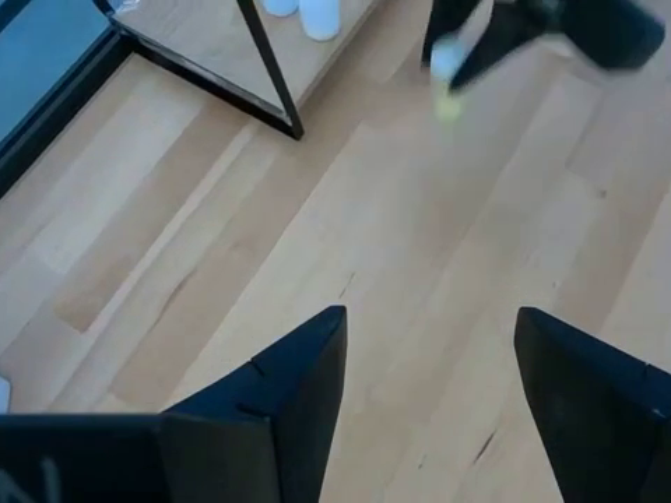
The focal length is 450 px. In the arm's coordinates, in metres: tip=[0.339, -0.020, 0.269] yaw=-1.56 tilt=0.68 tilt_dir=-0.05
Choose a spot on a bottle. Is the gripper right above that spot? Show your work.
Bottle: pixel (316, 23)
Going straight down, the gripper lands at: (386, 387)
Gap right in the picture ≈ -0.064 m
Gap up in the picture ≈ 0.299 m
Picture right, in the arm's axes = (cos(yaw), sin(yaw)) = (cos(-1.56), sin(-1.56)) = (0.011, -1.000)
Picture up, in the arm's axes = (-sin(yaw), cos(yaw)) = (1.000, 0.011)
Move = gap right × picture right + gap up × picture up = -0.064 × (0.011, -1.000) + 0.299 × (1.000, 0.011) = (0.298, 0.067) m
Target = tip + move = (0.339, -0.020) + (0.298, 0.067) = (0.637, 0.047) m
Distance to move = √(0.298² + 0.067²) = 0.305 m
Lined up (within 0.02 m)? 0.305 ≥ 0.02, so no
